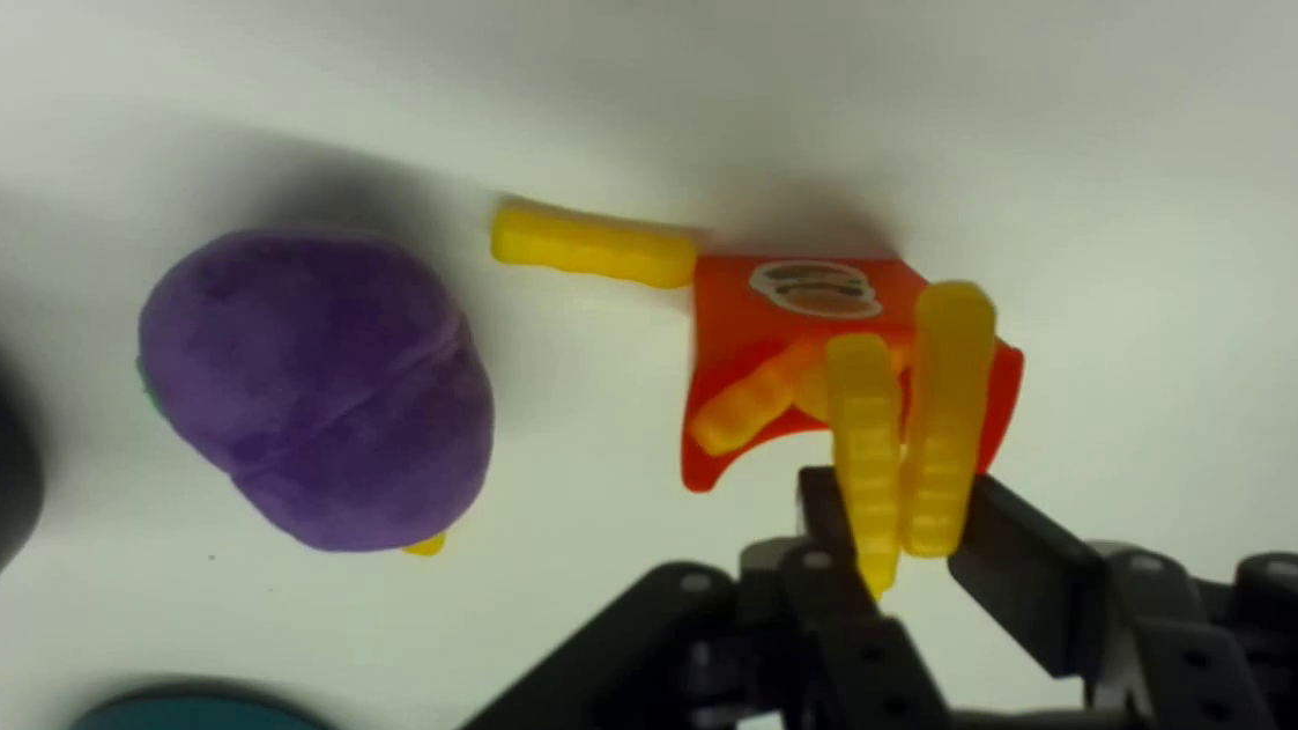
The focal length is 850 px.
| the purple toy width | 8.1 centimetres. |
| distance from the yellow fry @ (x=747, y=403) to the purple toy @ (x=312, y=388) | 9.4 centimetres. |
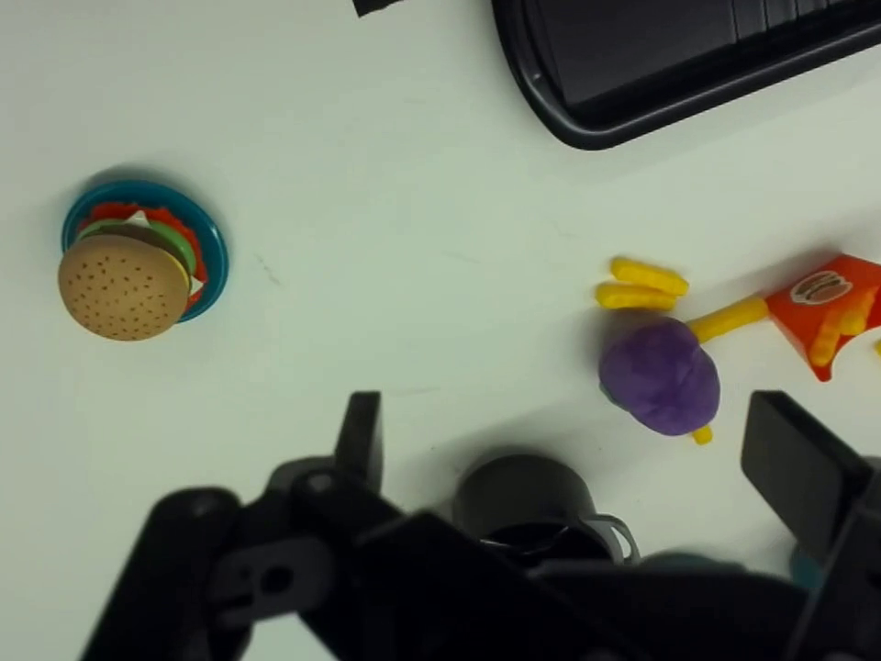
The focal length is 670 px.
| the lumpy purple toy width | 6.5 centimetres. |
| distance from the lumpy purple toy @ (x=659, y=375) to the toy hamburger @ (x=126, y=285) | 32.3 centimetres. |
